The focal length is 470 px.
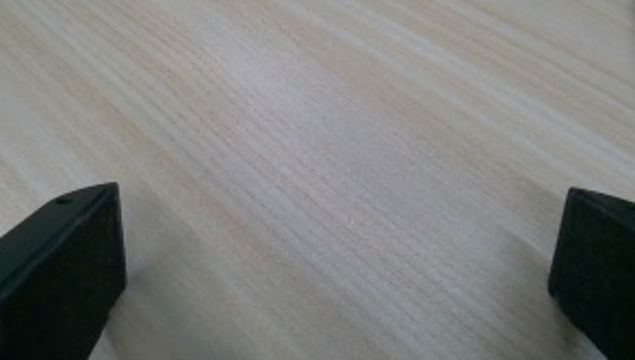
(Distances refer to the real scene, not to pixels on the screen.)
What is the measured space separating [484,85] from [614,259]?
64 mm

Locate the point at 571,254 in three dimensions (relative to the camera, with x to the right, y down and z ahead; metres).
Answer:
(0.043, 0.013, 0.083)

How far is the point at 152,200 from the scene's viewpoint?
4.21 inches

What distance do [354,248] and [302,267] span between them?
0.012 m

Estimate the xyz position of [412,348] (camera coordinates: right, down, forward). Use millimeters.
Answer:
(19, 34, 97)

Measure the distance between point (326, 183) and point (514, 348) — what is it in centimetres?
5.2

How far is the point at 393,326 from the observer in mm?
99

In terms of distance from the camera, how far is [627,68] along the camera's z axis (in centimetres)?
13.1

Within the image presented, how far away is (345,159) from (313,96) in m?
0.020

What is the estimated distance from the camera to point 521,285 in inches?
4.09

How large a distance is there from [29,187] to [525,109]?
124 mm

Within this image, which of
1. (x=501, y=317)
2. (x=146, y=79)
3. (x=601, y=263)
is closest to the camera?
(x=601, y=263)

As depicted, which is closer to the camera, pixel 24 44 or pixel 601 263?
pixel 601 263

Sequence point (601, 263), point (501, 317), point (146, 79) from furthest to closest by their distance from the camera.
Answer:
point (146, 79) > point (501, 317) > point (601, 263)

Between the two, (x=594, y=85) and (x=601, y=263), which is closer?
(x=601, y=263)

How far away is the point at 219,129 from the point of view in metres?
0.116

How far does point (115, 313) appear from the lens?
96mm

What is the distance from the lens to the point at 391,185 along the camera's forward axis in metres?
0.112

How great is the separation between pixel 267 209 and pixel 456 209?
4.3 centimetres

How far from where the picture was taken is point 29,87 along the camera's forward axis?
0.118 m

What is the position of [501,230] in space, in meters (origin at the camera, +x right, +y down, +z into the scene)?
(0.041, 0.011, 0.109)

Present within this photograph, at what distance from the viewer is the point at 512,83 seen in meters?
0.127

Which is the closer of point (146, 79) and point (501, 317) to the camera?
point (501, 317)
